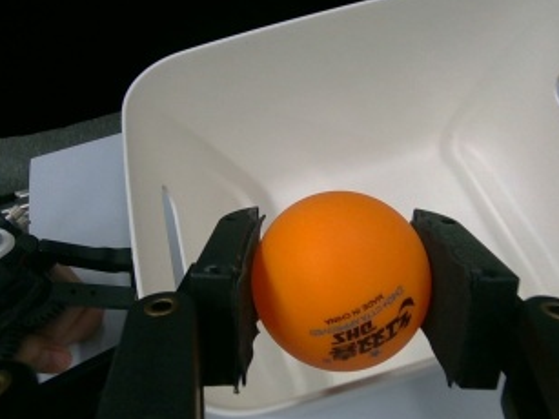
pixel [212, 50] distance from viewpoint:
8.3 inches
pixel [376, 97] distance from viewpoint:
11.0 inches
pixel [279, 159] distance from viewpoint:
11.9 inches
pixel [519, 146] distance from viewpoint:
11.1 inches
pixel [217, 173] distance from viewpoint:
11.5 inches
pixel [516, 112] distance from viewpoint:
10.8 inches
